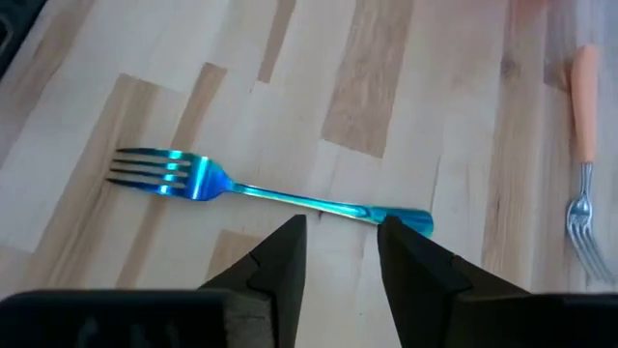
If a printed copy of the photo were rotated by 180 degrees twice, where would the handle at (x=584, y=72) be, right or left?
right
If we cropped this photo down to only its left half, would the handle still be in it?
no
